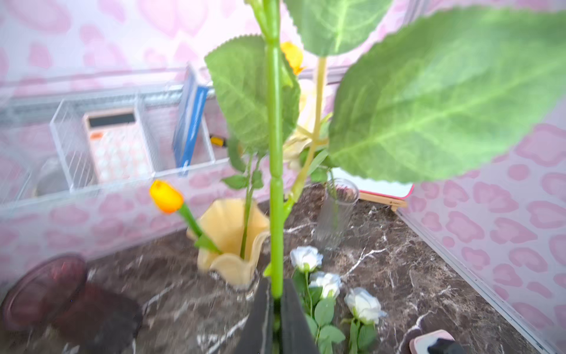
If a zoomed-in crop is centered on the creamy yellow vase located at (x=221, y=221) and I want it on the white-bluish rose located at (x=364, y=305) instead, which way do I slide the crop, right or left?
Right
Which of the two gets the smaller horizontal pixel coordinate, the orange tulip located at (x=166, y=196) or the white-bluish rose located at (x=364, y=305)?
The orange tulip
Suppose a sound pulse were emitted from the camera. Which would it hit later, the white-bluish rose located at (x=364, y=305) or the orange tulip located at (x=166, y=196)?
The white-bluish rose
